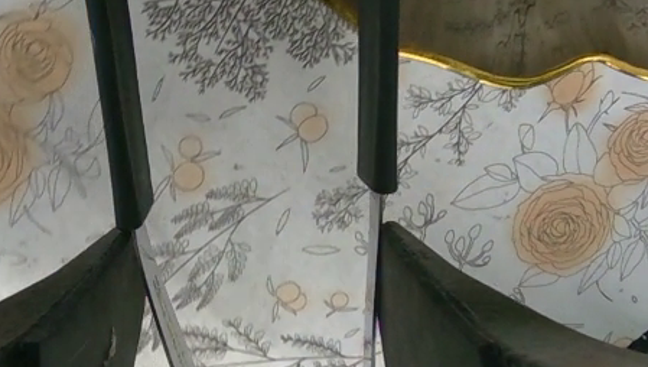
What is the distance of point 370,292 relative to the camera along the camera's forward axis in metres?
0.247

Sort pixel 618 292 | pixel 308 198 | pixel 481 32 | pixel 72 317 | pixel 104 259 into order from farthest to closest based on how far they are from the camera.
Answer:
pixel 618 292, pixel 308 198, pixel 481 32, pixel 104 259, pixel 72 317

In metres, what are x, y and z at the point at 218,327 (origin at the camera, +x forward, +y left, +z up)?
(0.244, 0.042, -0.056)

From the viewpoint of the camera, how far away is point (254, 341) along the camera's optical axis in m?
0.248

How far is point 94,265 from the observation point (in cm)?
10.9

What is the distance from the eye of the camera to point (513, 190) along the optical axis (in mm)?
239

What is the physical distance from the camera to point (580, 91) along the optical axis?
0.753 ft

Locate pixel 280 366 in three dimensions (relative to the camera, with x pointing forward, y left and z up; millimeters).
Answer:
(254, 18, -73)

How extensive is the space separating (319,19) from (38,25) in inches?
3.70

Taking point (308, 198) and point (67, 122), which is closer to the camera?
point (67, 122)

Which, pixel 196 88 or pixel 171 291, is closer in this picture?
pixel 196 88

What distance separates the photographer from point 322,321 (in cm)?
24.9

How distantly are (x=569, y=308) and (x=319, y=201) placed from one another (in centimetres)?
11.2

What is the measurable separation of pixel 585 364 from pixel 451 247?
0.581 feet

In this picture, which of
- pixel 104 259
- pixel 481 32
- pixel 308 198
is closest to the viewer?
pixel 104 259

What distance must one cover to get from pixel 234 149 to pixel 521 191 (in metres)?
0.108

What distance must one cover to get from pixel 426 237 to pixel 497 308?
14.7 centimetres

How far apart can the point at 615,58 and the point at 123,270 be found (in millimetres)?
153

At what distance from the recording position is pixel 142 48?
0.671 feet

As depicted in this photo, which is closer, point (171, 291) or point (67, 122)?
point (67, 122)

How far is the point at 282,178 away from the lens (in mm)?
227

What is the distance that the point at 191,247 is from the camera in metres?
0.231

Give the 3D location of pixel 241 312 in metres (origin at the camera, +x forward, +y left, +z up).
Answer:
(0.243, 0.033, -0.050)
